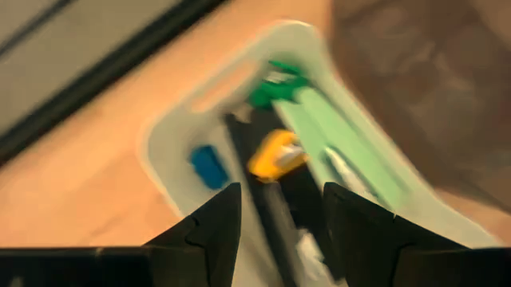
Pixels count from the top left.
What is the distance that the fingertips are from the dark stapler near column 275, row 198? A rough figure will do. approx 3 inches
